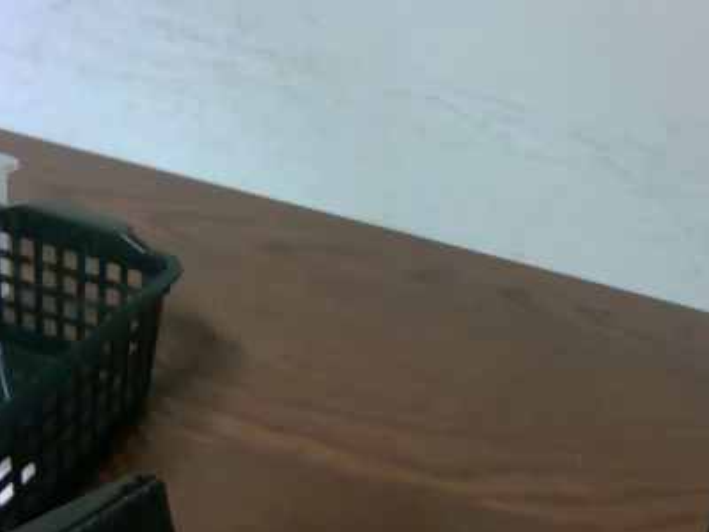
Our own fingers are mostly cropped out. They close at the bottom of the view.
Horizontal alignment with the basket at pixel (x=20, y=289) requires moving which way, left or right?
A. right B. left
B
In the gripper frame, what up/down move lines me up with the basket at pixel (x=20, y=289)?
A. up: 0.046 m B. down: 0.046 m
B
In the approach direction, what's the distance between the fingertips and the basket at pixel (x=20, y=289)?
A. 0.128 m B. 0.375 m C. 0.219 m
C
